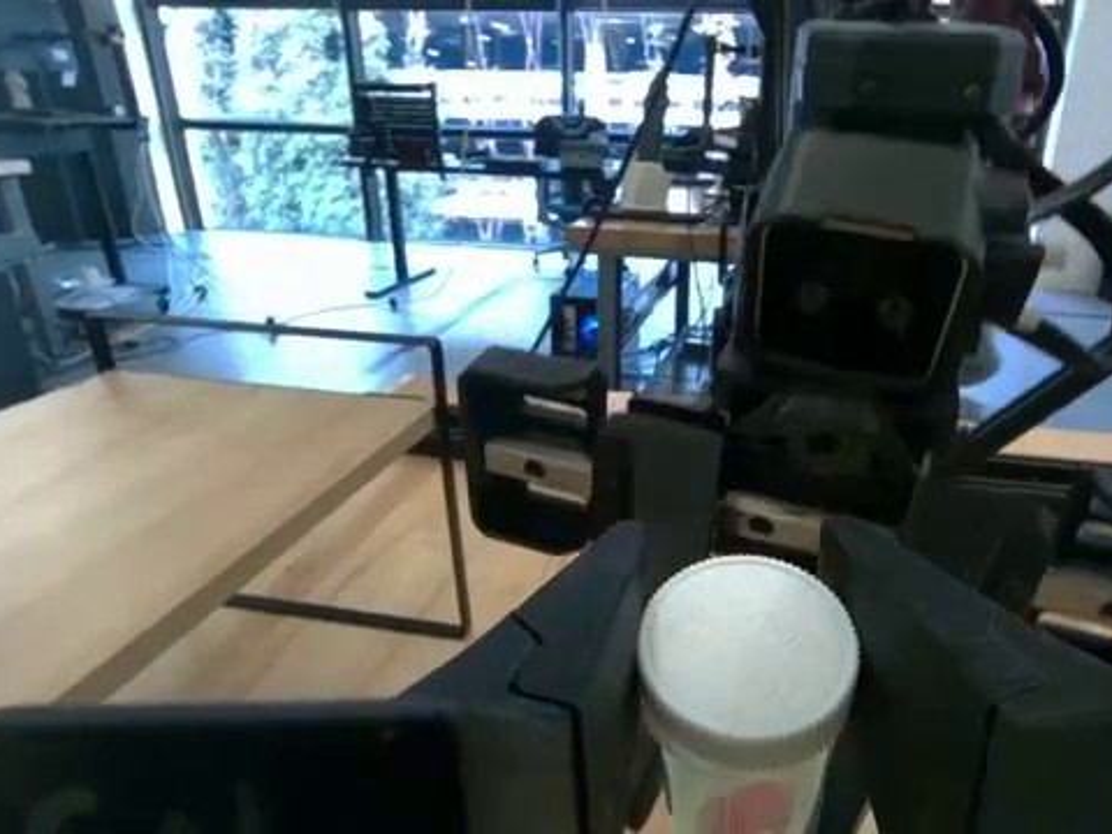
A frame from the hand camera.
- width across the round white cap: 2.5 cm
